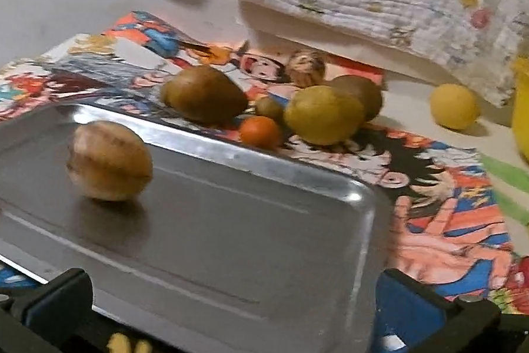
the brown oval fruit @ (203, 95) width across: 6.4 centimeters.
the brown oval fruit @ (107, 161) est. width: 5.1 centimeters.
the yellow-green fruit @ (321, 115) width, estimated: 6.6 centimeters.
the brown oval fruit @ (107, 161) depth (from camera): 24.9 centimeters.
